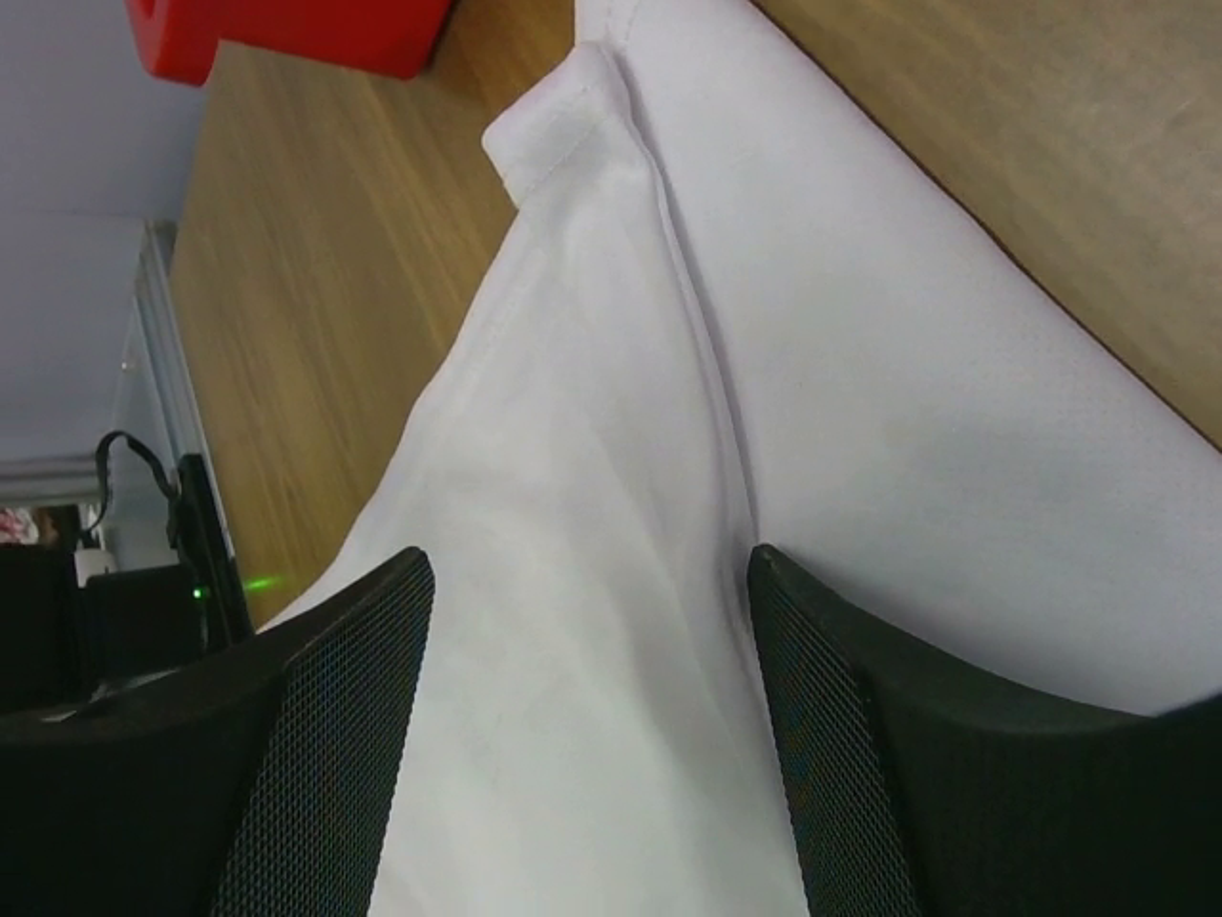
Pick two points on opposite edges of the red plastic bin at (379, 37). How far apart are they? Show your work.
Physical size ≈ 8.0 cm
Edge pixels: (136, 42), (432, 42)
Apparent size = 432 − 136 = 296 px
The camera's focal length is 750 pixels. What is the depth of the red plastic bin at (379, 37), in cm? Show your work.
Distance = focal length × physical size ÷ apparent size = 750 × 8.0 ÷ 296 = 20.3 cm
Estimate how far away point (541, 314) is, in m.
0.200
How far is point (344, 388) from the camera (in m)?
0.304
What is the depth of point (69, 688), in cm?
37.9
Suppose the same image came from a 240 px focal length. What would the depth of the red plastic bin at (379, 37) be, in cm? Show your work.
Distance = focal length × physical size ÷ apparent size = 240 × 8.0 ÷ 296 = 6.5 cm
